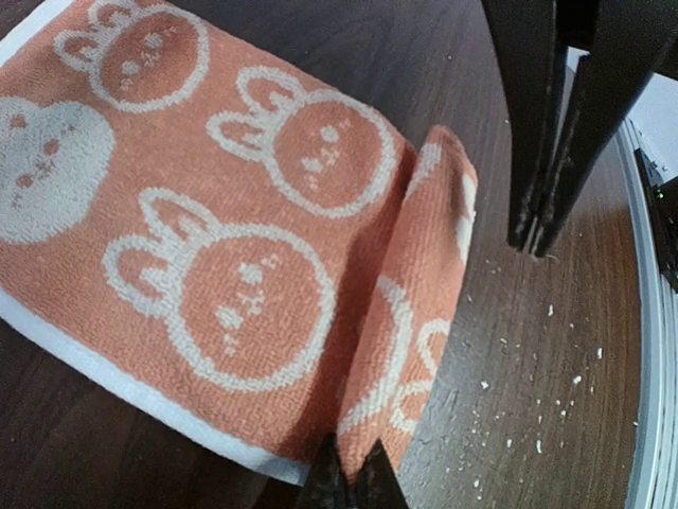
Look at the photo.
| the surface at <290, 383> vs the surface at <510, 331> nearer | The surface at <290, 383> |
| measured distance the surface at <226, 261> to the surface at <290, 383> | 3.8 cm |
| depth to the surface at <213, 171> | 10.4 cm |
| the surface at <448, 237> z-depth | 11.2 cm |
